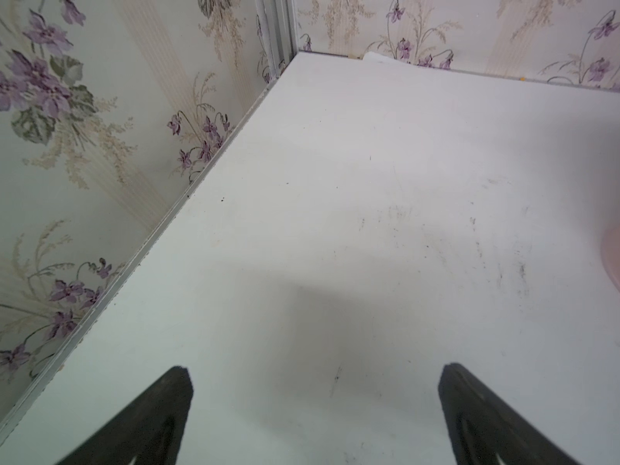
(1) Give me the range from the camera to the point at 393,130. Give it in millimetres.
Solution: Roughly 292 mm from the viewpoint.
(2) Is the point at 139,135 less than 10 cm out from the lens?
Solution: No
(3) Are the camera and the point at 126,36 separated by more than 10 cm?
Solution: Yes
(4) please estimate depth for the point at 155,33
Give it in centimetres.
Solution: About 25.4 cm.
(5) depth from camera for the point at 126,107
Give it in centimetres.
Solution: It's roughly 24.1 cm from the lens.
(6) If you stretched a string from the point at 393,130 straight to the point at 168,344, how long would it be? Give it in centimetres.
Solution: The distance is about 29.0 cm.
